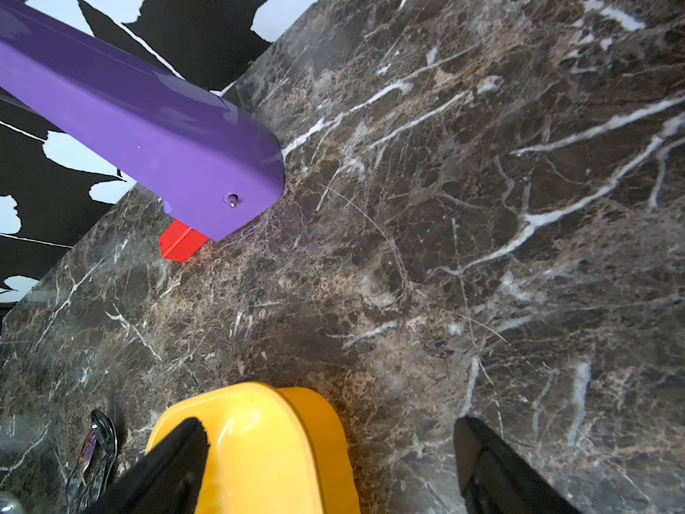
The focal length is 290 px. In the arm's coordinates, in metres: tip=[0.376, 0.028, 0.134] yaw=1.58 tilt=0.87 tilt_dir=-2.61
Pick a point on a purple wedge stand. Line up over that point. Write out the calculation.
Purple wedge stand: at (167, 131)
Spot straight below the gripper: (420, 387)
Error right in the image ≈ -0.143 m
Error up in the image ≈ 0.166 m
Image right, in the arm's axes = (cos(yaw), sin(yaw)) = (cos(1.58), sin(1.58)) = (-0.009, 1.000)
Image up, in the arm's axes = (-sin(yaw), cos(yaw)) = (-1.000, -0.009)
Move = error right × image right + error up × image up = -0.143 × (-0.009, 1.000) + 0.166 × (-1.000, -0.009) = (-0.165, -0.144) m
Target = tip + move = (0.376, 0.028) + (-0.165, -0.144) = (0.211, -0.116) m
Length of the move = √((-0.165)² + (-0.144)²) = 0.219 m
Lined up already (within 0.02 m)? 0.219 ≥ 0.02, so no
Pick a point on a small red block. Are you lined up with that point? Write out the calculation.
Small red block: at (181, 240)
Spot straight below the gripper: (420, 387)
Error right in the image ≈ -0.248 m
Error up in the image ≈ 0.131 m
Image right, in the arm's axes = (cos(yaw), sin(yaw)) = (cos(1.58), sin(1.58)) = (-0.009, 1.000)
Image up, in the arm's axes = (-sin(yaw), cos(yaw)) = (-1.000, -0.009)
Move = error right × image right + error up × image up = -0.248 × (-0.009, 1.000) + 0.131 × (-1.000, -0.009) = (-0.129, -0.249) m
Target = tip + move = (0.376, 0.028) + (-0.129, -0.249) = (0.247, -0.221) m
Length of the move = √((-0.129)² + (-0.249)²) = 0.280 m
Lined up (within 0.02 m)? 0.280 ≥ 0.02, so no
